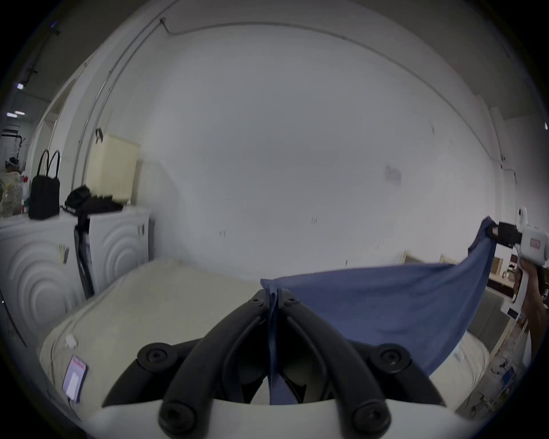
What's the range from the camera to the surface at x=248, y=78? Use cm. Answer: 103.5 centimetres
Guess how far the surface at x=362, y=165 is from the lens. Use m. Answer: 1.131 metres
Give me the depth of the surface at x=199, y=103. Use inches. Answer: 41.4 inches
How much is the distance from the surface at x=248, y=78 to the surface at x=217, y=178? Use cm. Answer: 93.4 centimetres
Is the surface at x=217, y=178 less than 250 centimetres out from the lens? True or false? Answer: true
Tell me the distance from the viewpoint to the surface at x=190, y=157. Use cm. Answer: 109.9 centimetres
